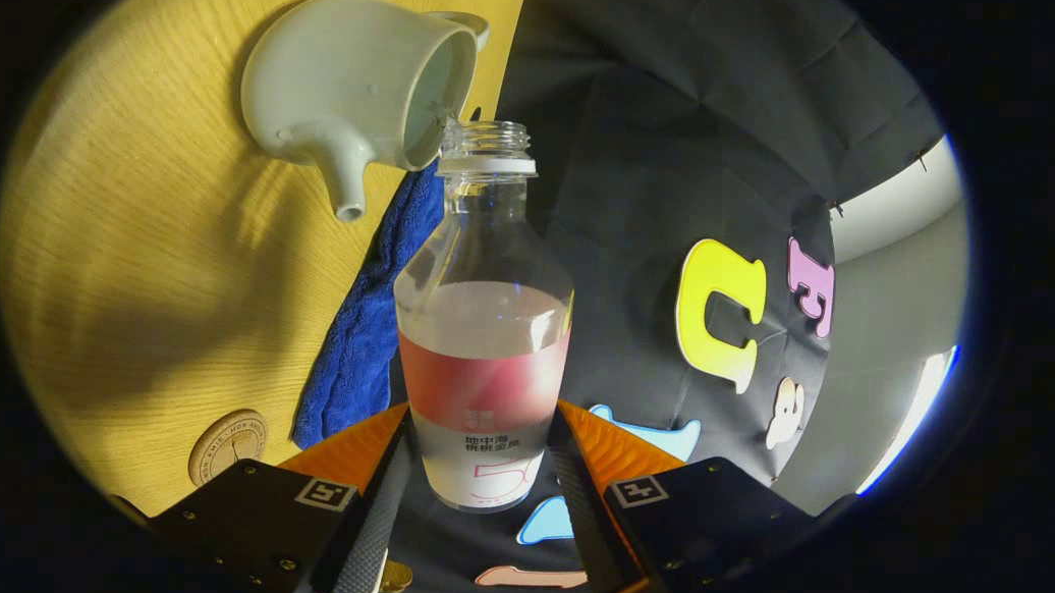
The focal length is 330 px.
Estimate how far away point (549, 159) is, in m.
0.565
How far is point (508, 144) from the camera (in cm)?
9.1
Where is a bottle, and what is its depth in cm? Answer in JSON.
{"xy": [484, 287], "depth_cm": 8.8}
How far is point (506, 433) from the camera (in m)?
0.095
